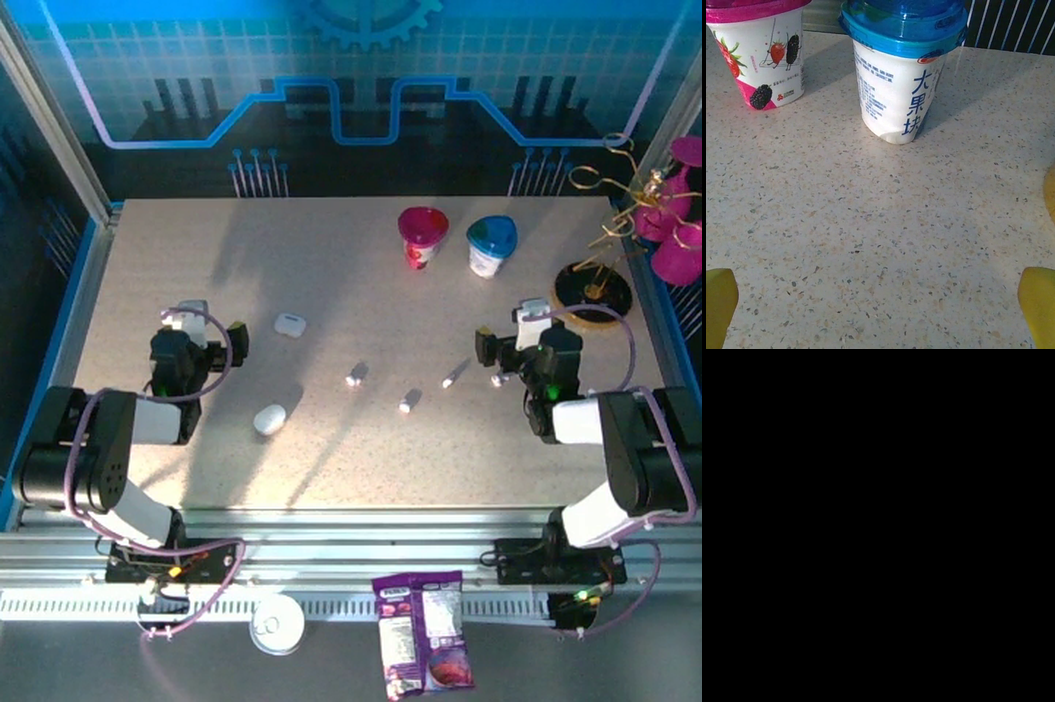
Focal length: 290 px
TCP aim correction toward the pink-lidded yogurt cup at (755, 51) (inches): 4 left, then 2 up
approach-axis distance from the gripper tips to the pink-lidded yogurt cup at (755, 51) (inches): 8
